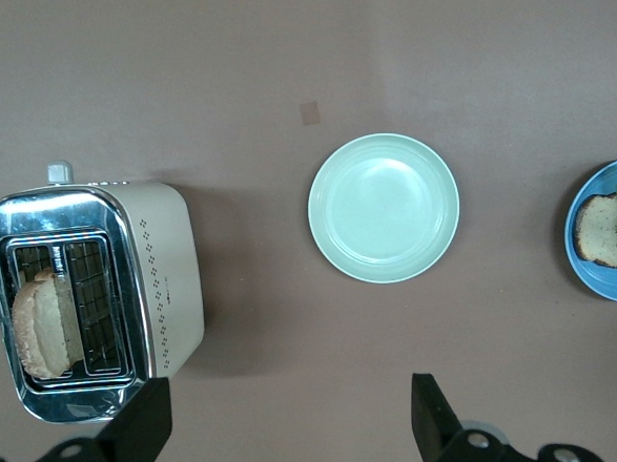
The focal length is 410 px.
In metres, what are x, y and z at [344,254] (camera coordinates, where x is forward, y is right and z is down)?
(0.558, 0.049, 0.032)

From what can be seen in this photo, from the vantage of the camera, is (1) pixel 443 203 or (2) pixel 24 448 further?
(2) pixel 24 448

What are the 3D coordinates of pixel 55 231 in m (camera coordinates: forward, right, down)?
(0.400, -0.246, 0.001)

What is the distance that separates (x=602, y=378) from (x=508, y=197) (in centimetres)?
30.0

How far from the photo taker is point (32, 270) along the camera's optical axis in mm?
416

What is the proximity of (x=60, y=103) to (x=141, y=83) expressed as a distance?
0.389ft

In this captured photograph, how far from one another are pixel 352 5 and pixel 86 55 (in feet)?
1.19

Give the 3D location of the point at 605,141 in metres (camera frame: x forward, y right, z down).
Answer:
(0.528, 0.397, -0.120)

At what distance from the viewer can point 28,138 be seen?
0.58 metres

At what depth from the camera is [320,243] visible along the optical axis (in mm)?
549

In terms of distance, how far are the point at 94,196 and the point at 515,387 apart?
23.62 inches

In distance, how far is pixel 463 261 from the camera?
22.09 inches

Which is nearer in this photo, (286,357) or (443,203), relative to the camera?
(443,203)

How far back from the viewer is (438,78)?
0.53 meters

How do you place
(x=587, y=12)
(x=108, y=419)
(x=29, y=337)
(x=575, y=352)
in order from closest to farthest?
(x=29, y=337) → (x=108, y=419) → (x=587, y=12) → (x=575, y=352)

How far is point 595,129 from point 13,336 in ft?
2.40

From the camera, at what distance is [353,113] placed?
1.784ft

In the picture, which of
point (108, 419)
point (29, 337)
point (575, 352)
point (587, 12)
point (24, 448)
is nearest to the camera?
point (29, 337)

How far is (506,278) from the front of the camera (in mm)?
560

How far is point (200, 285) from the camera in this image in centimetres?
58.7

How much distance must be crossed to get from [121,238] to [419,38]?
43.7 cm

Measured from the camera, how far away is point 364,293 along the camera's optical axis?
0.58 meters
